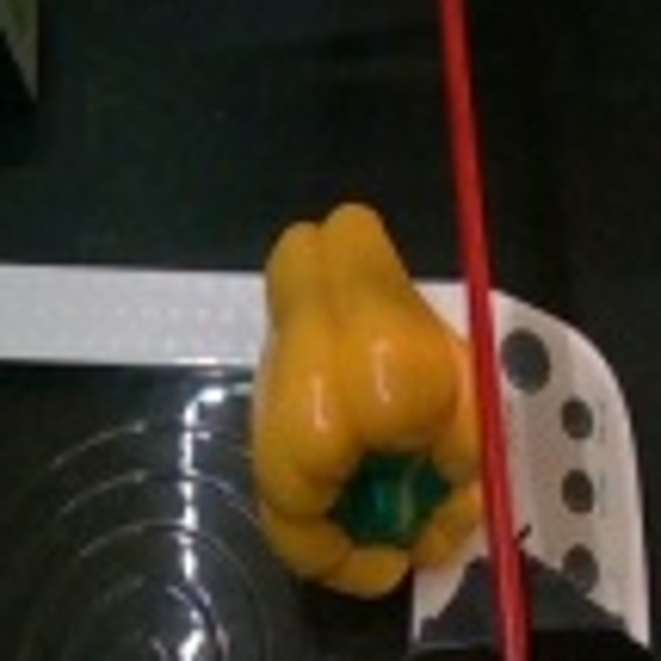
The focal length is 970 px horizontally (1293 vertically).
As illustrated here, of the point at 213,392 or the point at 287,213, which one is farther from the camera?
the point at 287,213

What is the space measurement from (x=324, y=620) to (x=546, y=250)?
112 millimetres

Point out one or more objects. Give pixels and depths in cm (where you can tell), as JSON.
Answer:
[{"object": "knife", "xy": [454, 108]}, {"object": "squash", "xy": [355, 404], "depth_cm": 19.3}]

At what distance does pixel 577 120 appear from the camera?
1.000 ft

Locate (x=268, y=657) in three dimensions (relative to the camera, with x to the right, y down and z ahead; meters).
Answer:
(-0.014, 0.057, 0.227)

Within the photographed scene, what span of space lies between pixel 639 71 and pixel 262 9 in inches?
4.92

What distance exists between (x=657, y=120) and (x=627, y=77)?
1.6 centimetres

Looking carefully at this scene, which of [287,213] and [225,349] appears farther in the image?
[287,213]

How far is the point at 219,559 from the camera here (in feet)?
0.778

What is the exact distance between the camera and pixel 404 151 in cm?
30.6

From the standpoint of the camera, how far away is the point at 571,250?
28.6cm

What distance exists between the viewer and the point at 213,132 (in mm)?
317

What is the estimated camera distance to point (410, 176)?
302mm

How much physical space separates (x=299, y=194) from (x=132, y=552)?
10.3 centimetres

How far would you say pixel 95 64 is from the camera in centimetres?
33.3

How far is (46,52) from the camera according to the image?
1.106 feet

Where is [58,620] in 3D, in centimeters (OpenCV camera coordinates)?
(-6.3, 5.1, 23.3)
